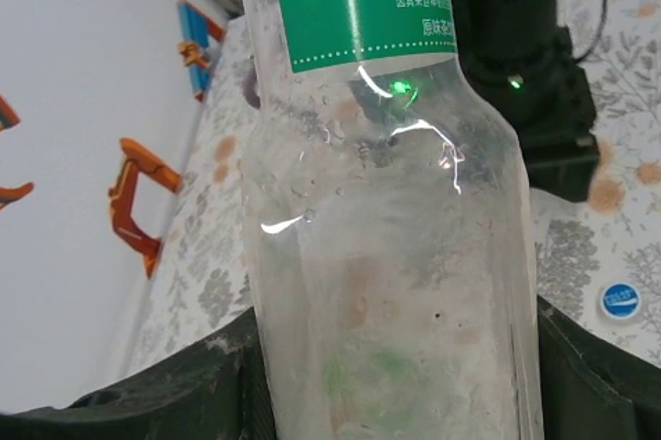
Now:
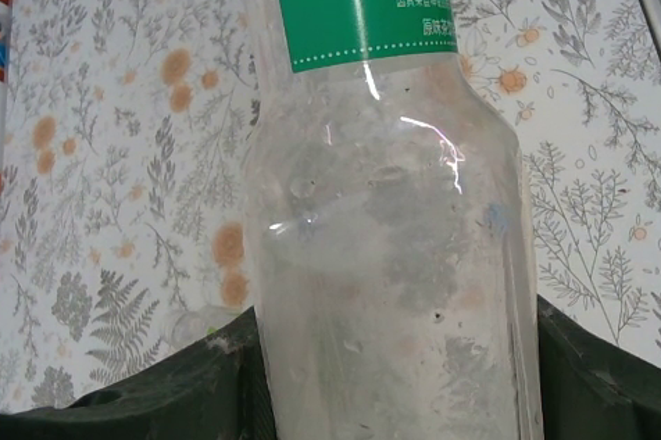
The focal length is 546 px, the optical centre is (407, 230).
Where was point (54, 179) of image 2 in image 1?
[224, 189]
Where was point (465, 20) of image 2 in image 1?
[613, 112]
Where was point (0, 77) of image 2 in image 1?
[200, 98]
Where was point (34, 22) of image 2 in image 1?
[236, 59]
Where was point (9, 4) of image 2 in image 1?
[220, 42]
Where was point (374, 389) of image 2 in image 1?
moved
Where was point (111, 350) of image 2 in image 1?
hidden
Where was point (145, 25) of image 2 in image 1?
hidden
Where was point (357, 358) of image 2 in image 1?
moved
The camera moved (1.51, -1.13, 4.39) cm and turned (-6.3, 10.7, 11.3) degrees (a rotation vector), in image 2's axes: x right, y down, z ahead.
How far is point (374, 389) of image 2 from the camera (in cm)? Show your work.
Match in image 1: it moved, so can't triangulate
Depth by eye ≈ 9.3 cm
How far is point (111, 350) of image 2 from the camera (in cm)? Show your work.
Match in image 1: hidden, so can't triangulate
Depth by eye ≈ 51.4 cm
